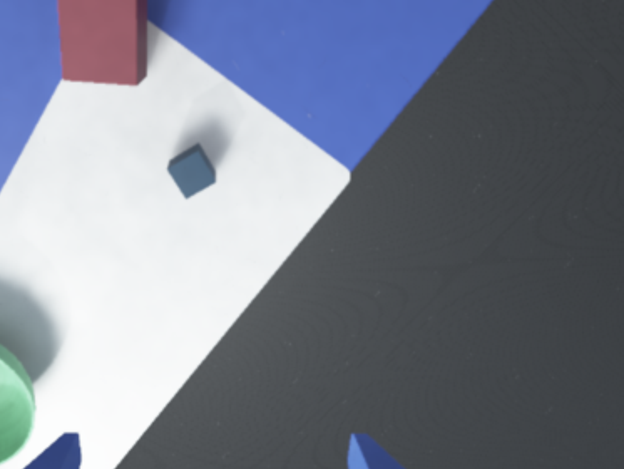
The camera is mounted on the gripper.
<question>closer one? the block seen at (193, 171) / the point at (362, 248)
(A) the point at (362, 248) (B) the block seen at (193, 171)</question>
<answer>(B) the block seen at (193, 171)</answer>
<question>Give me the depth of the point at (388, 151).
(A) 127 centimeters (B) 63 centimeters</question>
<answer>(A) 127 centimeters</answer>
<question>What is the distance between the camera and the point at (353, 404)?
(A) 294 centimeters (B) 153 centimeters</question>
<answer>(B) 153 centimeters</answer>
